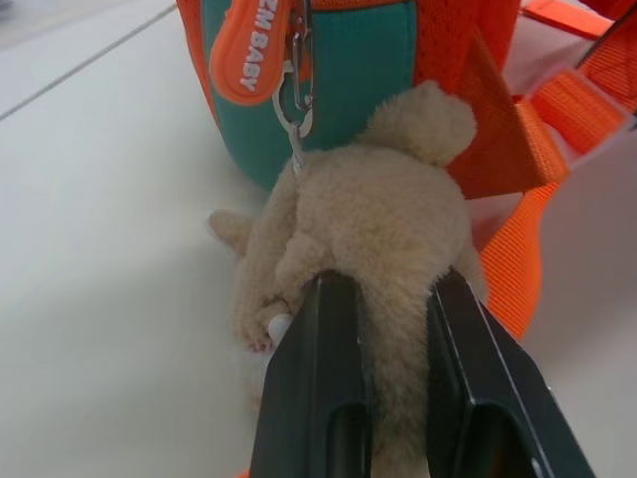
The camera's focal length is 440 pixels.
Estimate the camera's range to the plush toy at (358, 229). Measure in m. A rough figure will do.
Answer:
0.08
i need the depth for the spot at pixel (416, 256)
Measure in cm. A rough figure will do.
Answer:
8
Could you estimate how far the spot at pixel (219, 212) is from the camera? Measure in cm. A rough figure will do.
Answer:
16
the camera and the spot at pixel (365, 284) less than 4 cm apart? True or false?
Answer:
false
